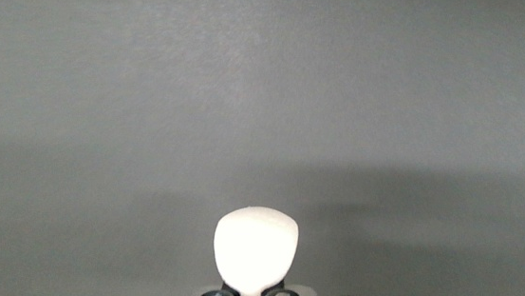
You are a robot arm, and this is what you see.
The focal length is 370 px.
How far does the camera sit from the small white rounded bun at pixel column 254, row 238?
Estimated at 14.8 cm.
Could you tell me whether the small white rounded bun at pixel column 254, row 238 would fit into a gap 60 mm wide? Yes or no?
Yes.
